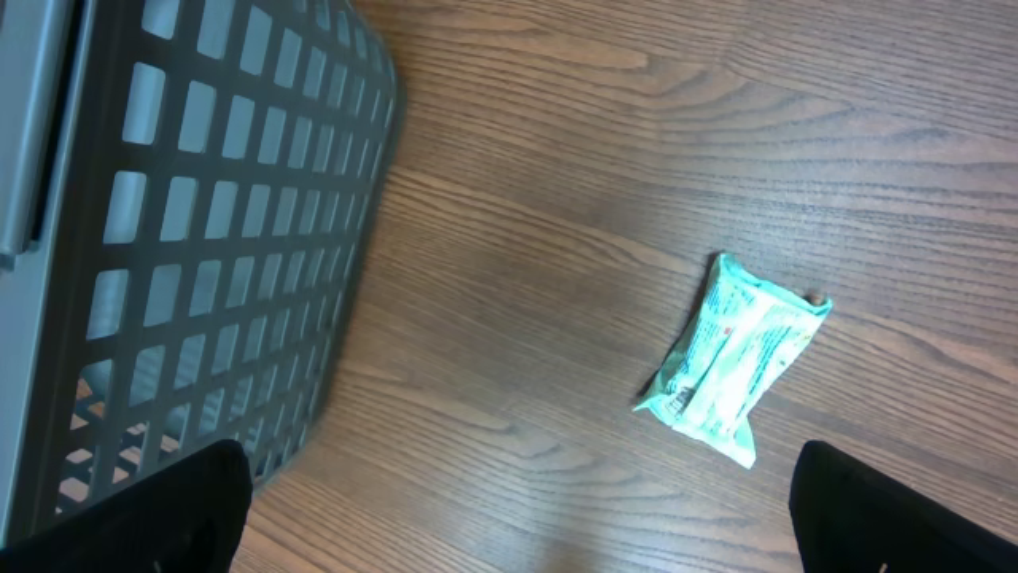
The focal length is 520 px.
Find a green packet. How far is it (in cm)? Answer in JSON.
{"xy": [754, 325], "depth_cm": 34.0}
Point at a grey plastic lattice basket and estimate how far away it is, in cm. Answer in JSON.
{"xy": [178, 279], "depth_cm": 21.3}
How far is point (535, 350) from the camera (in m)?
0.393
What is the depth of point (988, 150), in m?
0.311
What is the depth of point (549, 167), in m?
0.376
